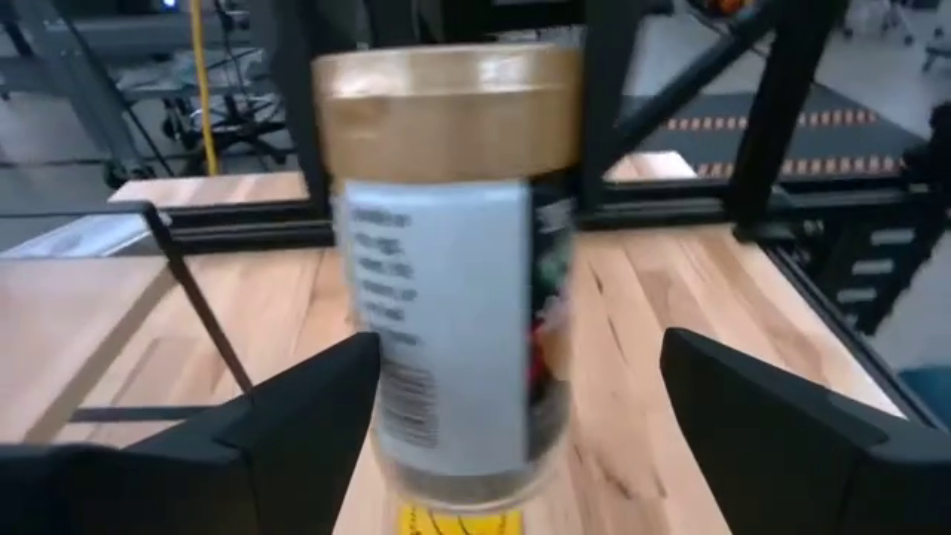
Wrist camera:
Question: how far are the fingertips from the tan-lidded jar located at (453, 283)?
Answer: roughly 2.7 cm

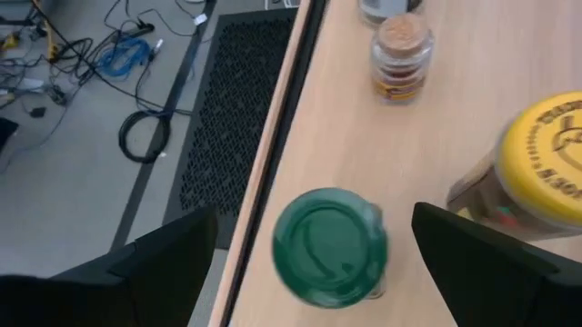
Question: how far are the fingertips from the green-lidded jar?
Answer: roughly 1.1 cm

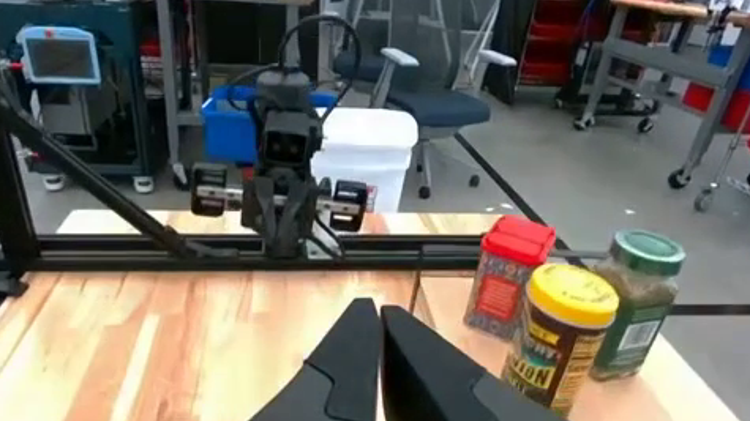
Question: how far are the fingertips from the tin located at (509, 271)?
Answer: roughly 30.4 cm

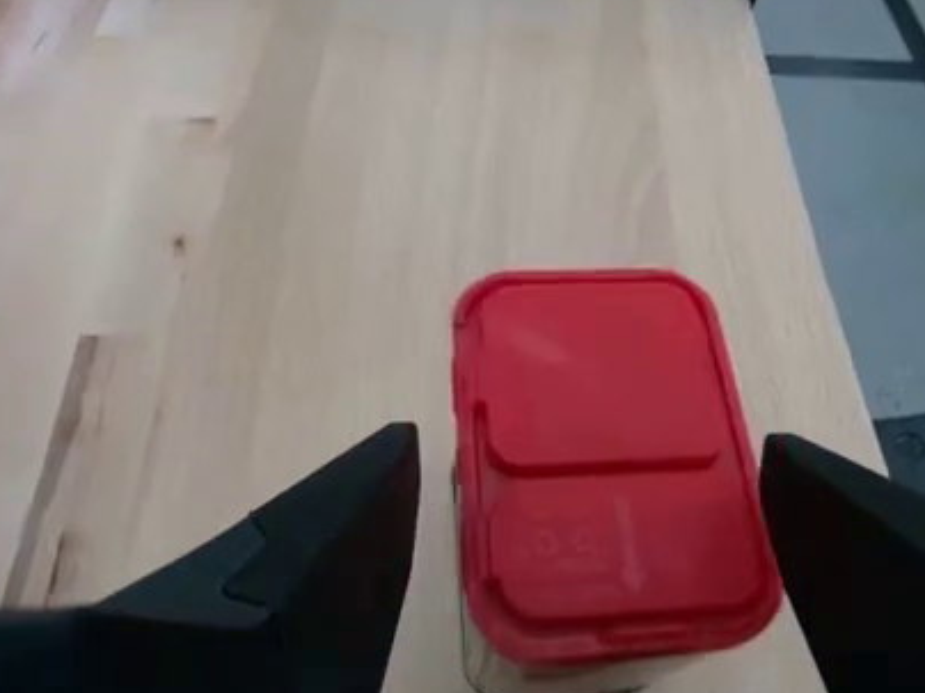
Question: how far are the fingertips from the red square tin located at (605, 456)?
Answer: roughly 0.4 cm

